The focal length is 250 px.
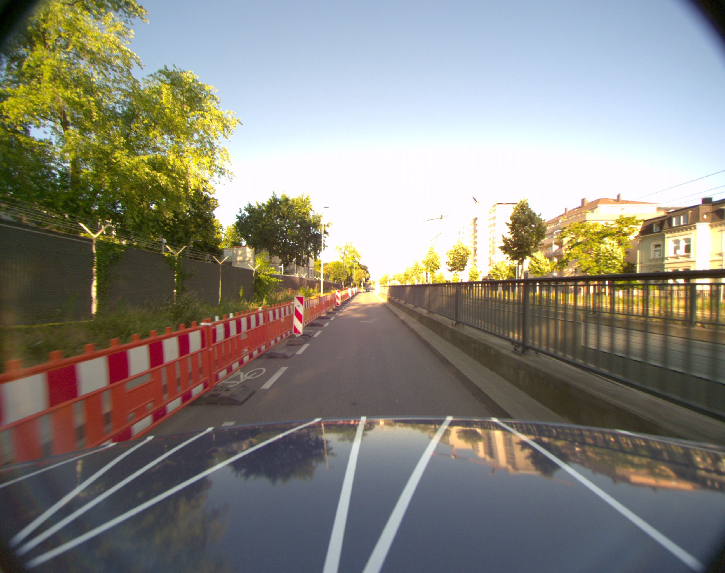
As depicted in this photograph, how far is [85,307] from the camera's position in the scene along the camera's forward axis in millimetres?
5743

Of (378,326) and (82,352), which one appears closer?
(82,352)

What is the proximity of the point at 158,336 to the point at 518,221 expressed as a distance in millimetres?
16353

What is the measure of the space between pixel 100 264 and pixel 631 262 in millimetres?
62642

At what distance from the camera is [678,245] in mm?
33524

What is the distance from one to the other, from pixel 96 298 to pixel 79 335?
51.3 inches

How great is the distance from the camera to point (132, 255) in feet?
22.7

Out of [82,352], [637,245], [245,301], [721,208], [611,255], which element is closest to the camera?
[82,352]

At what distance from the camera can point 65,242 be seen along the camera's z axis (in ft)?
17.5

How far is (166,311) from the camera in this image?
7172mm

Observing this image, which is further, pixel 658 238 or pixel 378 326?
pixel 658 238

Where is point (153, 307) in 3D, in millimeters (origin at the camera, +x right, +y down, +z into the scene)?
(-6255, 542, 7558)

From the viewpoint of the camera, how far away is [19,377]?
3.69 metres

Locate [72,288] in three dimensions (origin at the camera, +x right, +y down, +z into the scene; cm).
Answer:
(-629, -1, 550)

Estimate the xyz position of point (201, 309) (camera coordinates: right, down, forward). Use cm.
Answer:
(-537, 68, 841)

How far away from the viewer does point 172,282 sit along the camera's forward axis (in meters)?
8.28

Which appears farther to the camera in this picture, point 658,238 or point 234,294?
point 658,238

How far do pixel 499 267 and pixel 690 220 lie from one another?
2185 cm

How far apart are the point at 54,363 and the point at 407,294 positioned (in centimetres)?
1117

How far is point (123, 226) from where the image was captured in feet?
62.3

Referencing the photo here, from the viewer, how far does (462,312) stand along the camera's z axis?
17.8ft

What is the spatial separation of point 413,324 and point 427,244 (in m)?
30.4

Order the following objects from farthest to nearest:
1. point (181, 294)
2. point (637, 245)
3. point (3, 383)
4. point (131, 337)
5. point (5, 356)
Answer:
point (637, 245)
point (181, 294)
point (131, 337)
point (5, 356)
point (3, 383)
